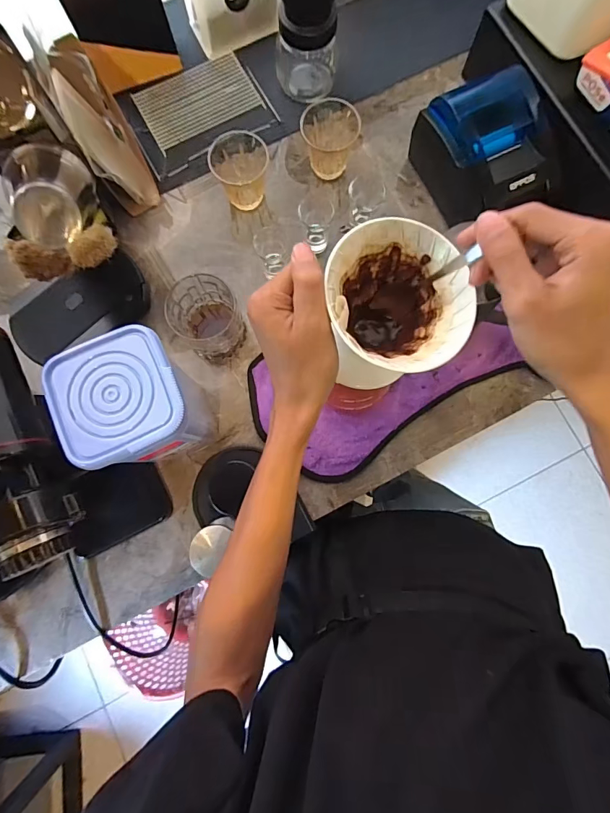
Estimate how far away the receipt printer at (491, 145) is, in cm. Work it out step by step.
Edges: (412, 167), (548, 119)
True span ≈ 18.7 cm
Span in pixels = √((548 − 412)² + (167 − 119)²) = 144 px
Focal length ≈ 410 px
Depth = focal length × true span ÷ span in pixels = 410 × 18.7 ÷ 144 = 53.2 cm
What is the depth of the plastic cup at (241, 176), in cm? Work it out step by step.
Edges: (239, 130), (240, 211)
True span ≈ 10.8 cm
Span in pixels = √((240 − 239)² + (211 − 130)²) = 81 px
Depth = focal length × true span ÷ span in pixels = 410 × 10.8 ÷ 81 = 54.7 cm
